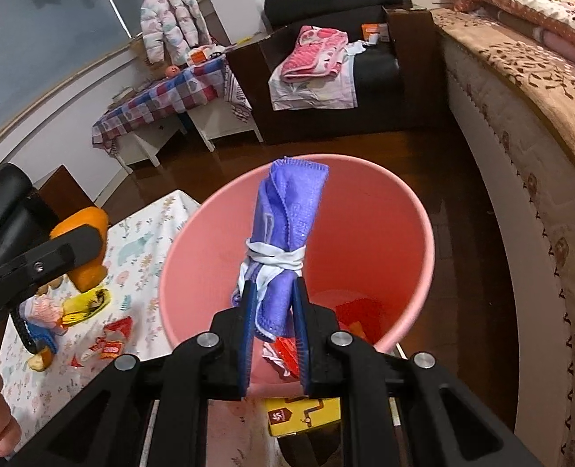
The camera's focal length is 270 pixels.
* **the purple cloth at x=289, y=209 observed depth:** 0.134 metres.
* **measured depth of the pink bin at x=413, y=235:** 0.189 metres.
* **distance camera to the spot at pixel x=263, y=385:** 0.136 metres.
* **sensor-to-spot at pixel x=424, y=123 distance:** 1.001 metres.
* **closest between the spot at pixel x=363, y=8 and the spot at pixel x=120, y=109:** The spot at pixel x=363, y=8.
